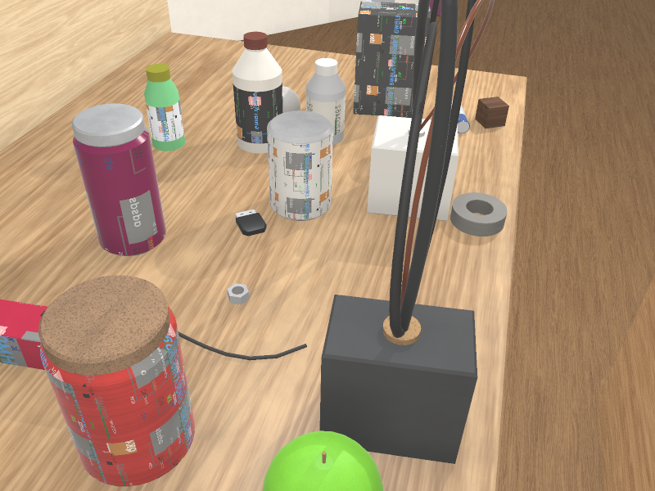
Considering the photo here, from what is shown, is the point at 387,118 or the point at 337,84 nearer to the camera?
the point at 387,118

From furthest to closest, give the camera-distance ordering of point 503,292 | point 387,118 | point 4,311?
point 387,118, point 503,292, point 4,311

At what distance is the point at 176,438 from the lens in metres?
0.461

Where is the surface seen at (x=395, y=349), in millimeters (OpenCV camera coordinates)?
(47, 73, 438)

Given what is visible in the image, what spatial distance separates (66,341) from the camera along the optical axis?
0.393 metres

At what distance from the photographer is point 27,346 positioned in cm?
53.5

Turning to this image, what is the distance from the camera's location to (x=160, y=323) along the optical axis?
1.338 feet

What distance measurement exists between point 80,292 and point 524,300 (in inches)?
61.18

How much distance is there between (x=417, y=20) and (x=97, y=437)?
0.404 m

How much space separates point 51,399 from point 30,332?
0.060 m

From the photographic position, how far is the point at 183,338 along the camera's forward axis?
584 mm

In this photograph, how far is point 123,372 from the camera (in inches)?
15.54

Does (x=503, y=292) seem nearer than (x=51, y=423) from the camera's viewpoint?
No

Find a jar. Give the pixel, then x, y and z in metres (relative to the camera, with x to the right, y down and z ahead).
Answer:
(119, 378), at (-0.132, 0.084, 0.393)

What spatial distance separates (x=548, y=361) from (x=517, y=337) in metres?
0.104

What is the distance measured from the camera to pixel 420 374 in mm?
428

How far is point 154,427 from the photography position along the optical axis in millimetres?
434

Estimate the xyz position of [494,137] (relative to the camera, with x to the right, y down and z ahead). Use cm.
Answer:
(24.5, -15.9, 91.2)
